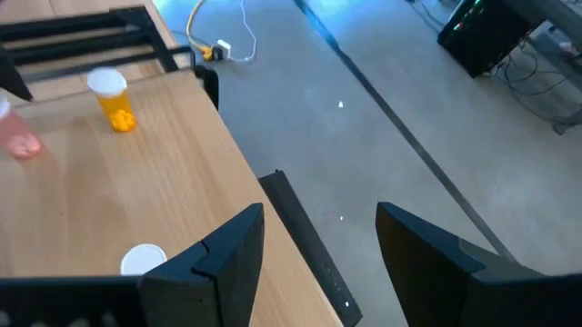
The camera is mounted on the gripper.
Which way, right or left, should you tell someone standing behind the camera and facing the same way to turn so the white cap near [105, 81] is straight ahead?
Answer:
Left.
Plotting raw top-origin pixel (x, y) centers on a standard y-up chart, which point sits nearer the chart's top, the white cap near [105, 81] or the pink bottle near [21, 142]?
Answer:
The pink bottle.
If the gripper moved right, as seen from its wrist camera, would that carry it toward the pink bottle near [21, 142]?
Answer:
No.
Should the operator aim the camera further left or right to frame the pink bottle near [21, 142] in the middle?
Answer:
Left.
